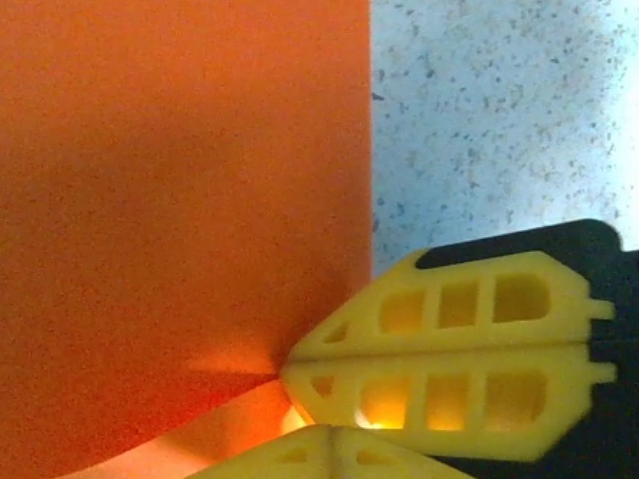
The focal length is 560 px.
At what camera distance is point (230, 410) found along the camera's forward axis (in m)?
0.116

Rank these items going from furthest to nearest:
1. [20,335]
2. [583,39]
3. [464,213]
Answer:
1. [583,39]
2. [464,213]
3. [20,335]

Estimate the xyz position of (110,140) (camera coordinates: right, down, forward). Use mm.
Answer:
(-35, -17, 95)

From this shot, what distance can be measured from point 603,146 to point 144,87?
0.185 metres

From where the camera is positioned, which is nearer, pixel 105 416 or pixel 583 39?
pixel 105 416

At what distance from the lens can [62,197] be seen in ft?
0.298

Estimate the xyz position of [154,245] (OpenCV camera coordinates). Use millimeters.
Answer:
(-30, 1, 102)

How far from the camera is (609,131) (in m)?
0.220

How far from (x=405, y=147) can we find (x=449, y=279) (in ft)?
0.148

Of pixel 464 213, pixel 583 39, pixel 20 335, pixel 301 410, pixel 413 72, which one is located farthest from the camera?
pixel 583 39

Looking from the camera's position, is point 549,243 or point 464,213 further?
point 464,213

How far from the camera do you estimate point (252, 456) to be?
0.078 meters

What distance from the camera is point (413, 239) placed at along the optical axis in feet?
0.491

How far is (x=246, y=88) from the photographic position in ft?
0.365

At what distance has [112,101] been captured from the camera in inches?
3.72

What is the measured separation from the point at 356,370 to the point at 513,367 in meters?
0.031

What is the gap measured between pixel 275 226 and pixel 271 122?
0.021m

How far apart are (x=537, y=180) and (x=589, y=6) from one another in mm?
67

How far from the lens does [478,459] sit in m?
0.085

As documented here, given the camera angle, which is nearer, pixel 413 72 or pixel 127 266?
pixel 127 266

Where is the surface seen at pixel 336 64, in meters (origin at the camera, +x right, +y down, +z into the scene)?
(0.004, -0.039, 0.125)

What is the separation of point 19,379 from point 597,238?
10.2 centimetres

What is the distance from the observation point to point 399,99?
0.459ft
